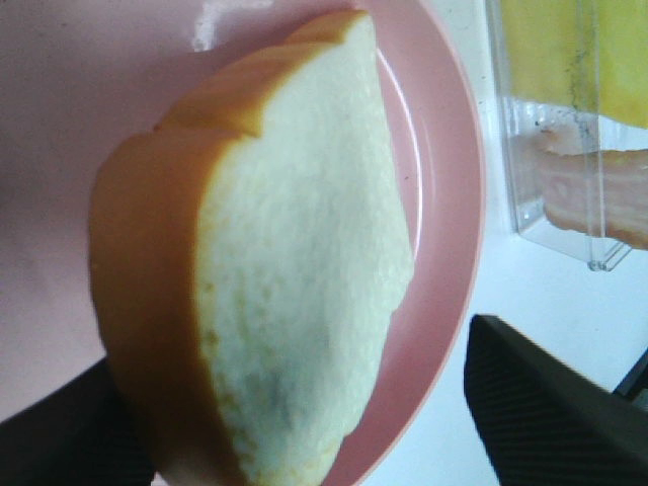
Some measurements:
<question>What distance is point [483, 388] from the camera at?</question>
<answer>Relative to the camera, point [483, 388] sits at a depth of 109 mm.</answer>
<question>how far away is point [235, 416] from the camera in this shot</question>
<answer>Point [235, 416] sits 77 mm from the camera.</answer>
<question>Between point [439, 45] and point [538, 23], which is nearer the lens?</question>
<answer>Comparing point [538, 23] with point [439, 45], the nearer to the camera is point [439, 45].</answer>
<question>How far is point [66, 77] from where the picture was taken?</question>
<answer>The scene depth at point [66, 77] is 133 mm.</answer>
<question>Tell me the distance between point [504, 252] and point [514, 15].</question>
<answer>The Euclidean distance from point [504, 252] to point [514, 15] measures 128 mm.</answer>
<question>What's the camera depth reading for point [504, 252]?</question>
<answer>In camera coordinates, point [504, 252] has a depth of 291 mm.</answer>
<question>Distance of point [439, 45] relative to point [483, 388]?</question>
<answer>The 3D distance between point [483, 388] and point [439, 45] comes to 122 mm.</answer>
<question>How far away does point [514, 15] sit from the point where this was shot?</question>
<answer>The camera is separated from point [514, 15] by 232 mm.</answer>
